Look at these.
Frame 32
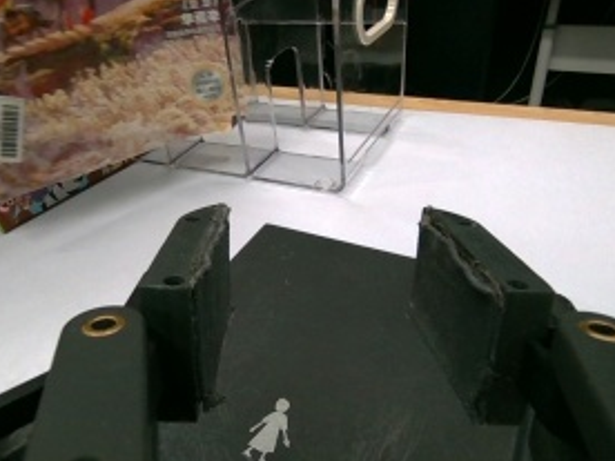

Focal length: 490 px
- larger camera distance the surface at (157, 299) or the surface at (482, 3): The surface at (482, 3).
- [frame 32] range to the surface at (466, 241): 3.5 inches.
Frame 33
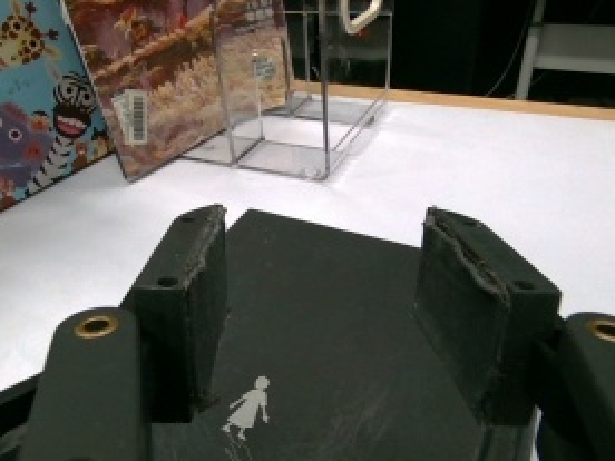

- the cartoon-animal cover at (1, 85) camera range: 13.0 inches.
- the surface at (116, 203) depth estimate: 13.7 inches.
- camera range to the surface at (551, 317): 3.0 inches.
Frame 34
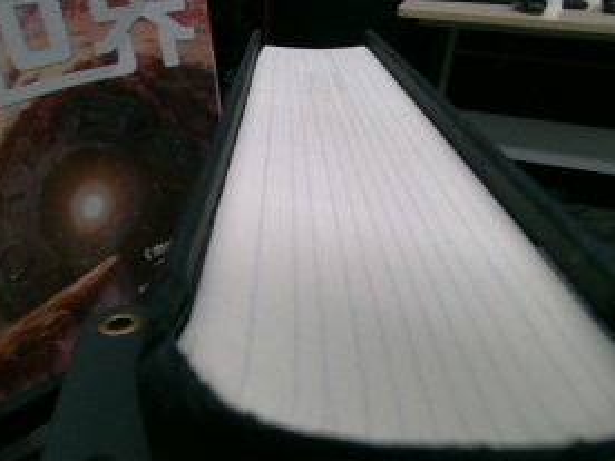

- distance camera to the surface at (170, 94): 7.9 inches.
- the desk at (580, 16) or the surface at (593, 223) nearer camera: The desk at (580, 16).
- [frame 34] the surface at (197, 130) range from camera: 8.4 inches.
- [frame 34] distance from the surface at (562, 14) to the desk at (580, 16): 1.6 inches.
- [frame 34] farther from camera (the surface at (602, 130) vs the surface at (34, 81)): The surface at (602, 130).
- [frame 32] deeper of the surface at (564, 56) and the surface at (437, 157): The surface at (564, 56).
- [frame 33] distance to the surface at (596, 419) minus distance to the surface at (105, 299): -8.1 inches.
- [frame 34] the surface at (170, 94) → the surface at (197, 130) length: 0.8 inches.
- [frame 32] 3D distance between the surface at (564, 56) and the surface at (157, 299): 76.3 inches.
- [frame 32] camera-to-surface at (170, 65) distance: 13.8 inches.
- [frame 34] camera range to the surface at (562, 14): 47.4 inches.
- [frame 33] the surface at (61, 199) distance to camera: 14.1 inches.
